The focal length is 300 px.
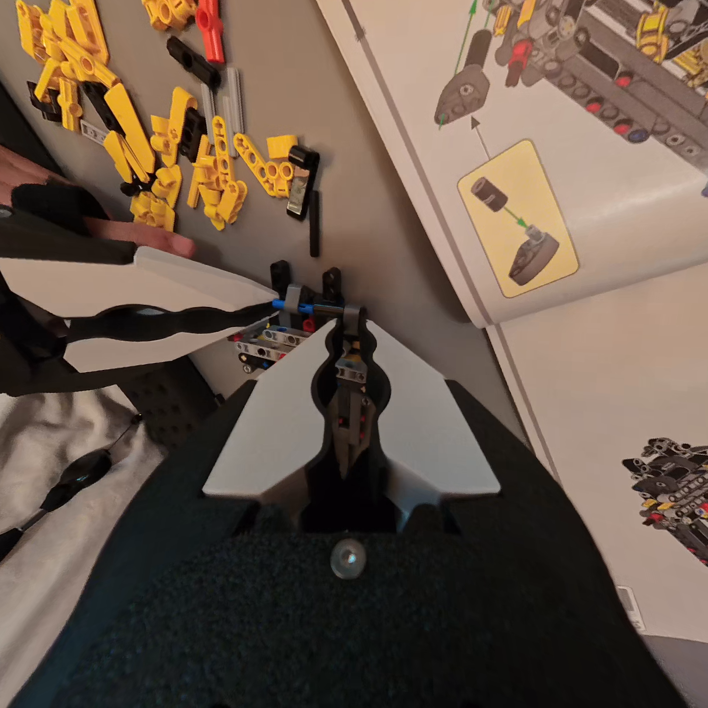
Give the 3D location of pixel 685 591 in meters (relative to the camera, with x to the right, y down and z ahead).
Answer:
(0.197, 0.141, 0.177)

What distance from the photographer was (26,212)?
105 millimetres

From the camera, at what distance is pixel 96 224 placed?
0.460ft

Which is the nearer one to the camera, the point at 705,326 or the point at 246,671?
the point at 246,671

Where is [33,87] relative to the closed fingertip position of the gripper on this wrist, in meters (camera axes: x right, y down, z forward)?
(-0.184, -0.138, 0.019)

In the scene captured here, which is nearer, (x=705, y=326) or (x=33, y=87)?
(x=705, y=326)

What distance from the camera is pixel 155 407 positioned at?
27.4 centimetres

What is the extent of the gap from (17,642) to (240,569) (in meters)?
0.316

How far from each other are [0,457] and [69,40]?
0.897ft

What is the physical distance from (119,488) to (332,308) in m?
0.262

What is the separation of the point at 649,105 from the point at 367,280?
11.2 centimetres

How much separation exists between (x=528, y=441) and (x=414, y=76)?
181 mm

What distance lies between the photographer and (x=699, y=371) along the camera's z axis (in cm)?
12.1

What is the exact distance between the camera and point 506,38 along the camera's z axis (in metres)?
0.090

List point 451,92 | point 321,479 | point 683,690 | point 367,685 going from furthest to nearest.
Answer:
point 683,690 → point 451,92 → point 321,479 → point 367,685

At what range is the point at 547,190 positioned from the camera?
96 mm

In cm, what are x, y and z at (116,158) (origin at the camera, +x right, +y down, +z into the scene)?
(-13.5, -11.1, 16.9)

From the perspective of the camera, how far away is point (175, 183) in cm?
17.2

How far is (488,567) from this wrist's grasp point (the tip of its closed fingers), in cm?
11.7

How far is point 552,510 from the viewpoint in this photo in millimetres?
60

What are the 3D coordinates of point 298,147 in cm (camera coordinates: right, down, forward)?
(-2.4, -9.0, 12.9)

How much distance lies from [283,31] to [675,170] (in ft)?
0.487

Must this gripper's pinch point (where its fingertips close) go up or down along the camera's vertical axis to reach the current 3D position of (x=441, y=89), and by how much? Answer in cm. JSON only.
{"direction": "up", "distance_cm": 7.4}

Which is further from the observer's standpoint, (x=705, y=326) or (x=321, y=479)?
(x=705, y=326)

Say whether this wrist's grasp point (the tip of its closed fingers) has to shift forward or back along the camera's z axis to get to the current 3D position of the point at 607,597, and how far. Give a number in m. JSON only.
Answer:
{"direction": "back", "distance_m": 0.104}

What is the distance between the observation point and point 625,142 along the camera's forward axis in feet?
0.284

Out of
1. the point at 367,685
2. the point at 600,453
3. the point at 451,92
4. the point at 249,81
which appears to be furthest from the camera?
the point at 600,453
